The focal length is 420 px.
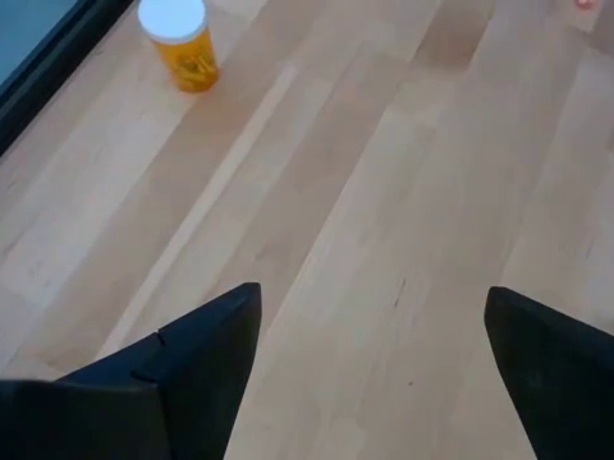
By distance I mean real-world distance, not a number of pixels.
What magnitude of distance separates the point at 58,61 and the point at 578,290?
1.476 ft

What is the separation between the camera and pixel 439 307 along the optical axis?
301 mm

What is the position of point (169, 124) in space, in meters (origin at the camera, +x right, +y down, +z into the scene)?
(-0.110, -0.085, 0.341)

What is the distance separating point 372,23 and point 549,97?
0.567 ft

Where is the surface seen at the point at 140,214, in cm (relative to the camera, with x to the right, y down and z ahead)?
(-12.4, -1.2, 31.9)

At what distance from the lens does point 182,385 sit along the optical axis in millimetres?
66

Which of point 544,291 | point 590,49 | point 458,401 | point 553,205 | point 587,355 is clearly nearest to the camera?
point 587,355

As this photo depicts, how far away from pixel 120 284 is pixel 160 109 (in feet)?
0.472

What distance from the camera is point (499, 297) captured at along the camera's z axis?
0.314 feet

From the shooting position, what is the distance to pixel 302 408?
0.281m

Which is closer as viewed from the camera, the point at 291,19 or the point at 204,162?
the point at 204,162

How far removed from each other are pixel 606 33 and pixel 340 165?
0.299m

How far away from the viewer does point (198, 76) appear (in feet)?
1.098

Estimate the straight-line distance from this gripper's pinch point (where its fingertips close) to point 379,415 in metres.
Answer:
0.205

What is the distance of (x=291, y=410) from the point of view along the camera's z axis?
280 millimetres

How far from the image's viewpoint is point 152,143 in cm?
33.6

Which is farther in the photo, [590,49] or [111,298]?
[590,49]

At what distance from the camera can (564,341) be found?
0.071 metres

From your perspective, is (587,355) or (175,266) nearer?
(587,355)

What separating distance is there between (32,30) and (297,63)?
0.271m

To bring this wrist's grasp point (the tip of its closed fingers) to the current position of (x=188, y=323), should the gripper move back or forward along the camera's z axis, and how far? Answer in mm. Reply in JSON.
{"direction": "back", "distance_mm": 27}

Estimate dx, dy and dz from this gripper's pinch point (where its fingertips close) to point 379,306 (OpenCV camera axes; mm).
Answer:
(35, 36, 193)

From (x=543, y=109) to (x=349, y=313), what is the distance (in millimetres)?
250

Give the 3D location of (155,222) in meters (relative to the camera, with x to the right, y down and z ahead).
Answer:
(-0.112, -0.005, 0.318)

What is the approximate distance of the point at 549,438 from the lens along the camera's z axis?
76 mm

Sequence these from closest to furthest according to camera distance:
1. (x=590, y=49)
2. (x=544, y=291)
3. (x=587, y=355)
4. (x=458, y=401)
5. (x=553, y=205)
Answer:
1. (x=587, y=355)
2. (x=458, y=401)
3. (x=544, y=291)
4. (x=553, y=205)
5. (x=590, y=49)

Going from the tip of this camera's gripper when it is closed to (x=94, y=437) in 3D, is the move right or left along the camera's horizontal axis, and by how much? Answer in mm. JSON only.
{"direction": "left", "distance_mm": 42}
